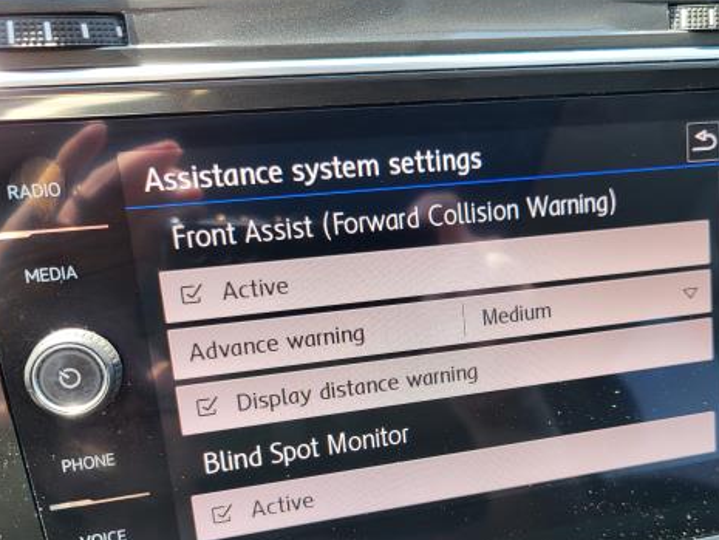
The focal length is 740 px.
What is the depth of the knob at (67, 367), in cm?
18.2
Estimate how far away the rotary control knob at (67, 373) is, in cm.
18.2
